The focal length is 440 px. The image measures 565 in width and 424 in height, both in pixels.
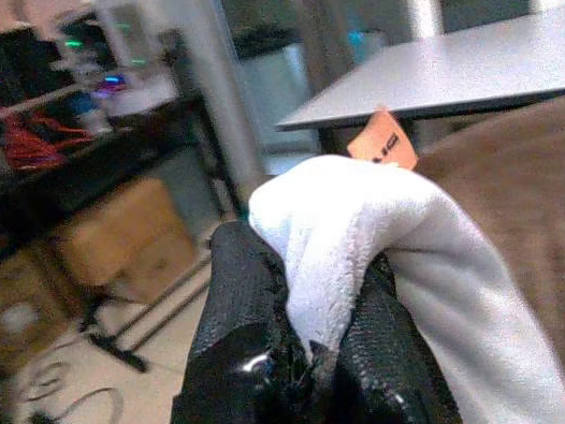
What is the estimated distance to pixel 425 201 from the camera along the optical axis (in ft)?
0.27

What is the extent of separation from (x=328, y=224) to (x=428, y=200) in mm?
25

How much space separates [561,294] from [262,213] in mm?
495

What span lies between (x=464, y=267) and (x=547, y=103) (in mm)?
542

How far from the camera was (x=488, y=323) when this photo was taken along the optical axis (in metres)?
0.10

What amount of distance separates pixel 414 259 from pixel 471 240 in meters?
0.01

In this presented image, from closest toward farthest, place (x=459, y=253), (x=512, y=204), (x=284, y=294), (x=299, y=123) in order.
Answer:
(x=284, y=294) → (x=459, y=253) → (x=512, y=204) → (x=299, y=123)

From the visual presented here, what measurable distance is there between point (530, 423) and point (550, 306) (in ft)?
1.44

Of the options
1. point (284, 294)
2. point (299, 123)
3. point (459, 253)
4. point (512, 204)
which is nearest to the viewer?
point (284, 294)

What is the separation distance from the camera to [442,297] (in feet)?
0.32

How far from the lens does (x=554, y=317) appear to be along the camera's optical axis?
18.47 inches

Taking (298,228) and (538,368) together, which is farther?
(538,368)

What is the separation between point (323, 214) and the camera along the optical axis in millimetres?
70

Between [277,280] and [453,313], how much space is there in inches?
1.97

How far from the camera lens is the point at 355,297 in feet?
0.21

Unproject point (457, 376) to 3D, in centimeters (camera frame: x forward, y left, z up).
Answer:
(10.0, -3.9, -3.7)

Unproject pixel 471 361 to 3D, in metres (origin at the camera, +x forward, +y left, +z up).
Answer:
(0.099, -0.042, -0.033)

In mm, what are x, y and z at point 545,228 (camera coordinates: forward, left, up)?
(469, -276, -17)

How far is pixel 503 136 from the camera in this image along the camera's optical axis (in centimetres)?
51.7

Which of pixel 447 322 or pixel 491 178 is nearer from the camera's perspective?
pixel 447 322

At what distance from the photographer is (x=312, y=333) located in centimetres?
6.2

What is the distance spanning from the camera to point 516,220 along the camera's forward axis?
18.75 inches

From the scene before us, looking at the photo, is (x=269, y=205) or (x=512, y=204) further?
(x=512, y=204)
